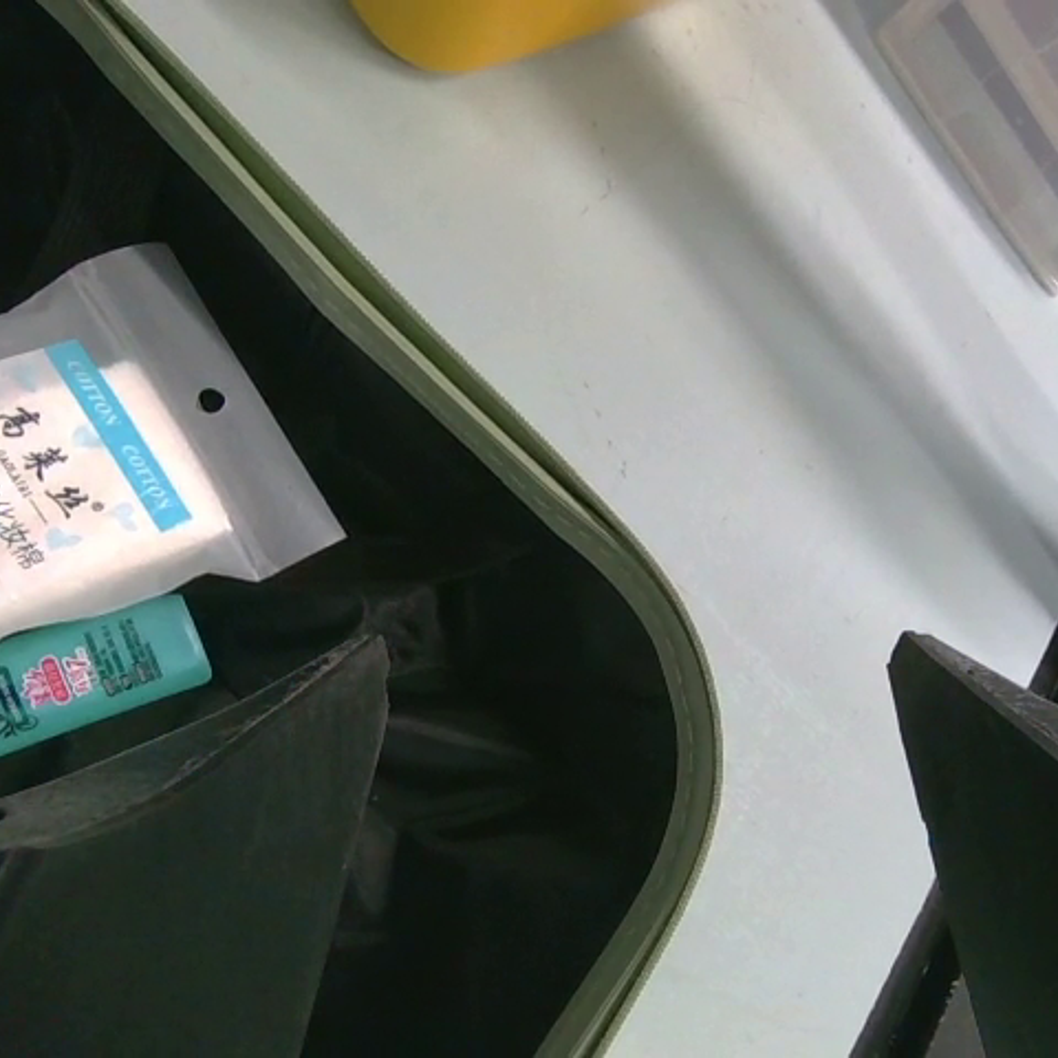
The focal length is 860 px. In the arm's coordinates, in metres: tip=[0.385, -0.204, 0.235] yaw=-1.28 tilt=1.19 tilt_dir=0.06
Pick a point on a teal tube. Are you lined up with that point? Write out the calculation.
Teal tube: at (62, 684)
Where the gripper would land, going straight down: (370, 705)
Offset right in the image ≈ -0.101 m
Offset up in the image ≈ 0.002 m
Image right, in the arm's axes = (cos(yaw), sin(yaw)) = (cos(-1.28), sin(-1.28)) = (0.287, -0.958)
Image up, in the arm's axes = (-sin(yaw), cos(yaw)) = (0.958, 0.287)
Move = offset right × image right + offset up × image up = -0.101 × (0.287, -0.958) + 0.002 × (0.958, 0.287) = (-0.027, 0.097) m
Target = tip + move = (0.385, -0.204) + (-0.027, 0.097) = (0.358, -0.107) m
Distance to move = √((-0.027)² + 0.097²) = 0.101 m
Lined up (within 0.02 m)? 0.101 ≥ 0.02, so no
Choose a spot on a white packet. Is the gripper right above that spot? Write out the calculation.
White packet: at (71, 463)
Where the gripper would land, going straight down: (370, 705)
Offset right in the image ≈ -0.104 m
Offset up in the image ≈ 0.061 m
Image right, in the arm's axes = (cos(yaw), sin(yaw)) = (cos(-1.28), sin(-1.28)) = (0.287, -0.958)
Image up, in the arm's axes = (-sin(yaw), cos(yaw)) = (0.958, 0.287)
Move = offset right × image right + offset up × image up = -0.104 × (0.287, -0.958) + 0.061 × (0.958, 0.287) = (0.029, 0.117) m
Target = tip + move = (0.385, -0.204) + (0.029, 0.117) = (0.414, -0.087) m
Distance to move = √(0.029² + 0.117²) = 0.121 m
Lined up (within 0.02 m)? 0.121 ≥ 0.02, so no
